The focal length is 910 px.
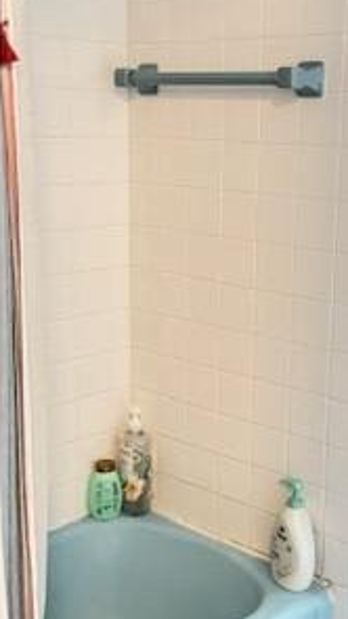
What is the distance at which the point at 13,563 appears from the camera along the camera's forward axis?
1338 millimetres

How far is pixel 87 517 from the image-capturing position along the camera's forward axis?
2.37 meters

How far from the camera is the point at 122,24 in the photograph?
2.29 m

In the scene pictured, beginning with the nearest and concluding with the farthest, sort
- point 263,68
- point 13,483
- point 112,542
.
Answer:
point 13,483
point 263,68
point 112,542

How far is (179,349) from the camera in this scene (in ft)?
7.55

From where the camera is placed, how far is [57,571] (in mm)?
2256

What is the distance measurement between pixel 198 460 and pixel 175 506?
0.54ft

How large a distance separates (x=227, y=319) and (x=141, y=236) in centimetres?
36

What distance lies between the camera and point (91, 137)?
226cm

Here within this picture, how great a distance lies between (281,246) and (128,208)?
521mm

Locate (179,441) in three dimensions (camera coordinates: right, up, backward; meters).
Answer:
(0.01, -0.34, -2.34)

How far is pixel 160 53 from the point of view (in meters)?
2.22

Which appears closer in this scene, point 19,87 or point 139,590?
point 19,87

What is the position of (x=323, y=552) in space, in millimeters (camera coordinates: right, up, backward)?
(340, -552, -2031)

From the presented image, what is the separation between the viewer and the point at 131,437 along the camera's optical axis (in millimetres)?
2392

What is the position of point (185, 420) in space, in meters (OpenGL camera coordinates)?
(0.03, -0.28, -2.31)

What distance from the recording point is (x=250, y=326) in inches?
82.7

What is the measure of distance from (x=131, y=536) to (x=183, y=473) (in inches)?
8.3

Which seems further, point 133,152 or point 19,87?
point 133,152

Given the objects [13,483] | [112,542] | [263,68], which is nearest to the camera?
[13,483]

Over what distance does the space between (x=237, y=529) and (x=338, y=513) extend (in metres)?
0.32

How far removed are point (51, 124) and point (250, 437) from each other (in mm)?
867
